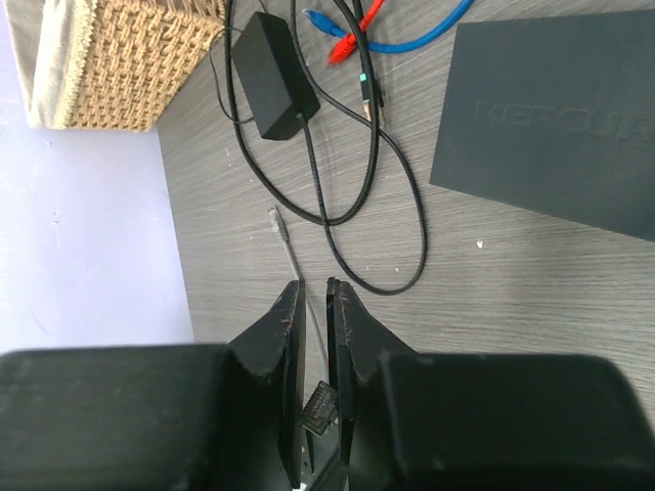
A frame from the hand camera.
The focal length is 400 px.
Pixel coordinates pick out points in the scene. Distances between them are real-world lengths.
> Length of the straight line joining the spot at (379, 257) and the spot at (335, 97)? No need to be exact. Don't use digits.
six inches
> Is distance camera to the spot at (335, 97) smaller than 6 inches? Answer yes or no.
no
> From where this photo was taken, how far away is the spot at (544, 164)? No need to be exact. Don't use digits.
nine inches
